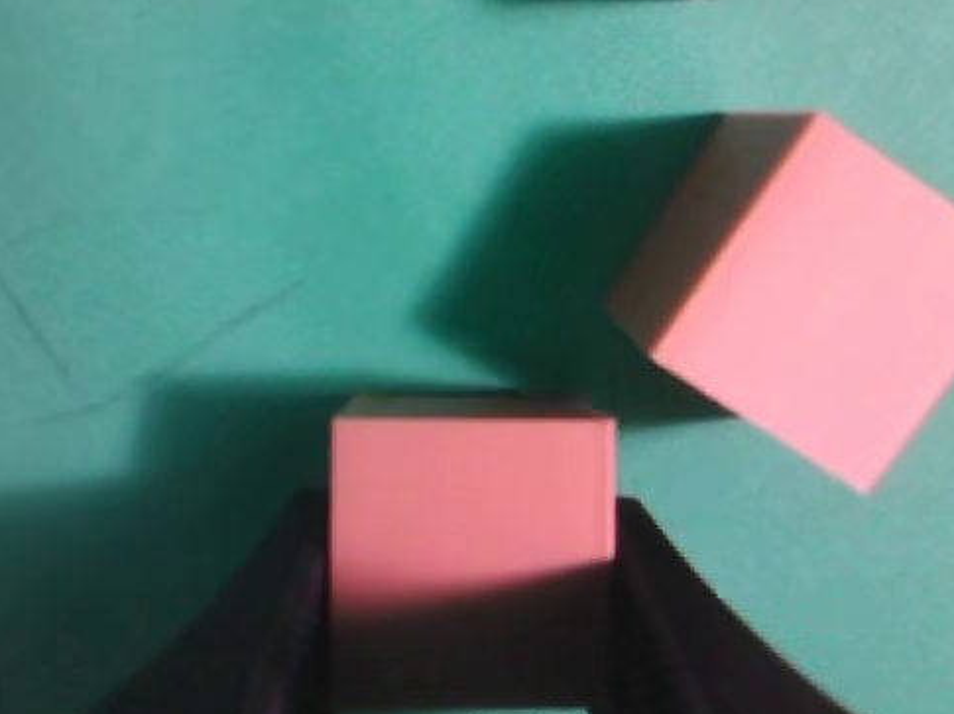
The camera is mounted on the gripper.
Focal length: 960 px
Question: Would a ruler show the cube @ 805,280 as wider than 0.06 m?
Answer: No.

